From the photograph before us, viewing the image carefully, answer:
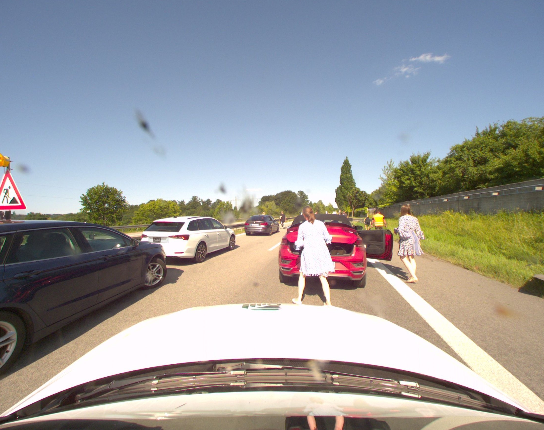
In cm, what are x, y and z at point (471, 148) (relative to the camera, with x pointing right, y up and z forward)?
(1329, 444, 1685)

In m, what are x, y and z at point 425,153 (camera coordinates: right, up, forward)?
(15.35, 6.13, 25.01)

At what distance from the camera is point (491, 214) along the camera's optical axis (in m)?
13.3

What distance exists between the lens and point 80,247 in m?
3.18

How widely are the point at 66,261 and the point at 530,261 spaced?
1169 cm

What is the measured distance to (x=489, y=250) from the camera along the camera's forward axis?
391 inches

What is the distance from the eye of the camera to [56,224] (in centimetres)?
295

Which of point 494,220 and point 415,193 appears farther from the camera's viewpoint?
point 415,193

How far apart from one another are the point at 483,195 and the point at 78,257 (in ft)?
60.5

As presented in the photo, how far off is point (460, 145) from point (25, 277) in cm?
2180

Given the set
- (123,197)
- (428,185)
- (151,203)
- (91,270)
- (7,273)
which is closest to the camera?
(7,273)

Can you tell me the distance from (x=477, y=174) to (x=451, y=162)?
1.68 metres

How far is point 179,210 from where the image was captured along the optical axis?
43995mm

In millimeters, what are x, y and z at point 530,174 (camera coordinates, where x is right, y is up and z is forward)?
(12940, 2009, 12833)

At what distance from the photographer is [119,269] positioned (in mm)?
3763

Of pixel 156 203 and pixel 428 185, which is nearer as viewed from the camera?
pixel 428 185

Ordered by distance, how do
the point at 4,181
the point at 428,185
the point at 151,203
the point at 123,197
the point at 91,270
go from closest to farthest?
the point at 91,270, the point at 4,181, the point at 428,185, the point at 123,197, the point at 151,203

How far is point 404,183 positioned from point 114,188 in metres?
37.6

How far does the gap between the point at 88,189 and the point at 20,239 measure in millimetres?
37792

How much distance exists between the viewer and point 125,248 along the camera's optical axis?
4.00m

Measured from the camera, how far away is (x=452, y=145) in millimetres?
17902

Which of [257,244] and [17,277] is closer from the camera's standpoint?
[17,277]

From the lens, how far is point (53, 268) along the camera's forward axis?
2.66 metres
